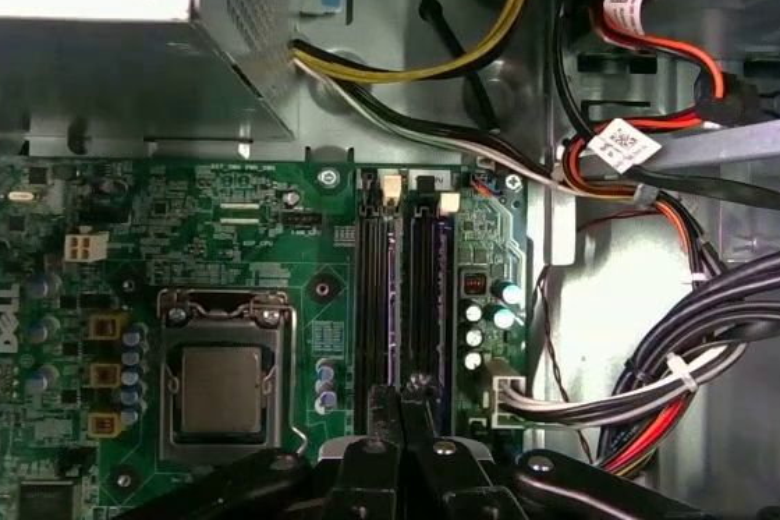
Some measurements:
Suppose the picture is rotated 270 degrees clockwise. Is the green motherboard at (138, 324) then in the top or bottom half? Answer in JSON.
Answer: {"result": "bottom"}
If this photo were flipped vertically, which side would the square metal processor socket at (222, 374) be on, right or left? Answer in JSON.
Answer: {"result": "left"}
